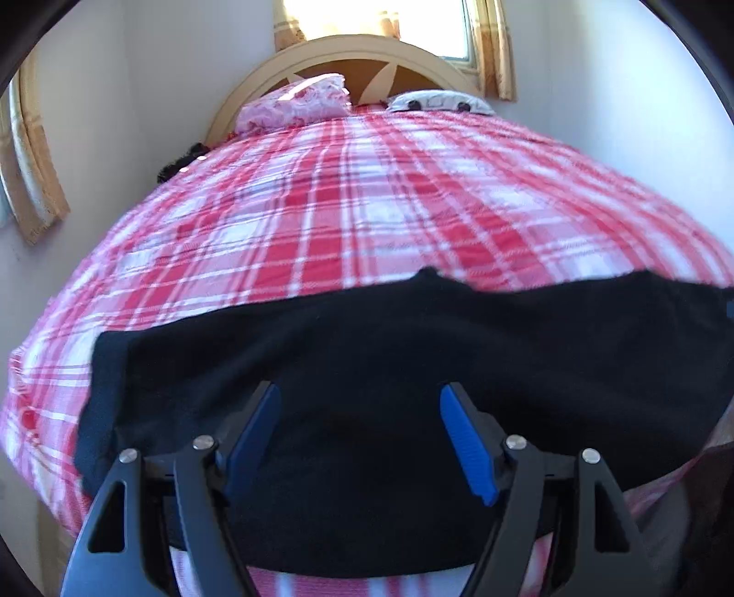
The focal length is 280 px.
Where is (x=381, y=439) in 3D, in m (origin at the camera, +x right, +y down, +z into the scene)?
(0.010, 0.053, 0.111)

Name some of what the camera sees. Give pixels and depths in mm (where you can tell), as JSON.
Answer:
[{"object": "curved wooden headboard", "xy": [348, 59]}, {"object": "bed", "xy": [367, 206], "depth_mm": 290}]

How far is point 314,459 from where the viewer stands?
0.107m

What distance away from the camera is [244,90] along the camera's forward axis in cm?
114.8

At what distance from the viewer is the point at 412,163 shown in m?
0.396

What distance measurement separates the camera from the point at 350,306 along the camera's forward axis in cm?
15.8

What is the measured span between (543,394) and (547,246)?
0.471 ft

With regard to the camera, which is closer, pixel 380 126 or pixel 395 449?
pixel 395 449

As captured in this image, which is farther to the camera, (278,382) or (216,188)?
(216,188)

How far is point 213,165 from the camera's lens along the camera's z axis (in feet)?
2.151

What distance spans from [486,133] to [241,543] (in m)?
0.939

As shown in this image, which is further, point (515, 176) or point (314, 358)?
point (515, 176)

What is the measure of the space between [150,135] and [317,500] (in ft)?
6.841

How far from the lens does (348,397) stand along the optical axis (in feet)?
0.413

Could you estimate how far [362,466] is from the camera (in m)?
0.104

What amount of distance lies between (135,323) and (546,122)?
2.462m

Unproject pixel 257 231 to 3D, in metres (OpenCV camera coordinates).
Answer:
(-0.108, -0.088, 0.276)

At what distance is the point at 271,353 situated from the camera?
0.472 ft
